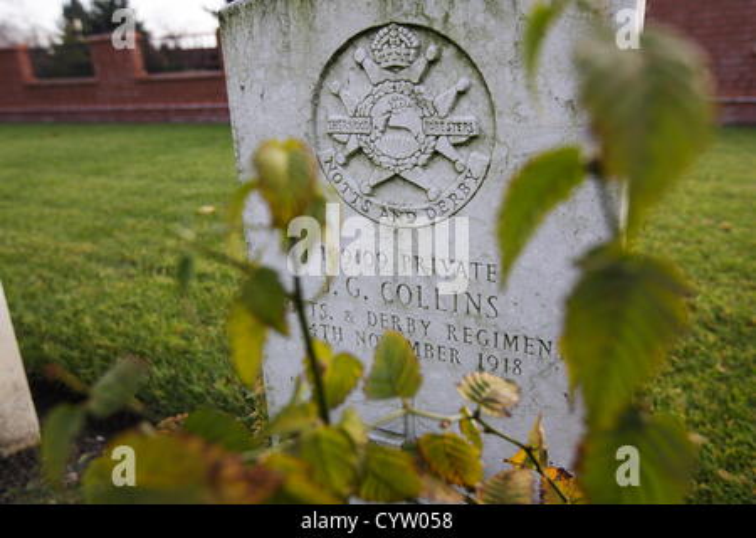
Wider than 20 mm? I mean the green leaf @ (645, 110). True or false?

True

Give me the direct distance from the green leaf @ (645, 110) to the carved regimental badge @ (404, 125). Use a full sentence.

Taking depth into account, the green leaf @ (645, 110) and the carved regimental badge @ (404, 125) are 576 mm apart.

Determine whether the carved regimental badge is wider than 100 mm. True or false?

True

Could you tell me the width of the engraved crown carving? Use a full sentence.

The physical width of the engraved crown carving comes out to 47 mm.

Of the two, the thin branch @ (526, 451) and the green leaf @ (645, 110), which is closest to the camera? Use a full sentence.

Between the thin branch @ (526, 451) and the green leaf @ (645, 110), the one closer to the camera is the green leaf.

